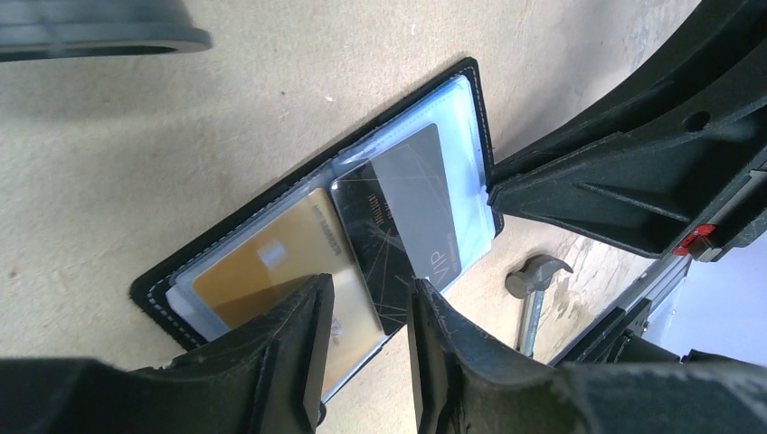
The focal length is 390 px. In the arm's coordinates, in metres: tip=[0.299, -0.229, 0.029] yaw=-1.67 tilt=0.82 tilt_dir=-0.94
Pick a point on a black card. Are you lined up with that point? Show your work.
Black card: at (390, 194)
Spot straight below the gripper: (349, 271)
Gap right in the image ≈ 0.018 m
Gap up in the image ≈ 0.030 m
Image right, in the arm's axes = (cos(yaw), sin(yaw)) = (cos(-1.67), sin(-1.67)) = (-0.099, -0.995)
Image up, in the arm's axes = (-sin(yaw), cos(yaw)) = (0.995, -0.099)
Move = gap right * image right + gap up * image up = 0.018 * (-0.099, -0.995) + 0.030 * (0.995, -0.099) = (0.028, -0.021) m
New position = tip + move = (0.299, -0.229) + (0.028, -0.021) = (0.327, -0.250) m
Distance to move = sqrt(0.028^2 + (-0.021)^2) = 0.035 m
Lined up (within 0.02 m)? 0.035 >= 0.02, so no
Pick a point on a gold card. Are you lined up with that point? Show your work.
Gold card: at (297, 249)
Spot straight below the gripper: (349, 271)
Gap right in the image ≈ -0.023 m
Gap up in the image ≈ 0.016 m
Image right, in the arm's axes = (cos(yaw), sin(yaw)) = (cos(-1.67), sin(-1.67)) = (-0.099, -0.995)
Image up, in the arm's axes = (-sin(yaw), cos(yaw)) = (0.995, -0.099)
Move = gap right * image right + gap up * image up = -0.023 * (-0.099, -0.995) + 0.016 * (0.995, -0.099) = (0.018, 0.021) m
New position = tip + move = (0.299, -0.229) + (0.018, 0.021) = (0.317, -0.208) m
Distance to move = sqrt(0.018^2 + 0.021^2) = 0.028 m
Lined up (within 0.02 m)? 0.028 >= 0.02, so no
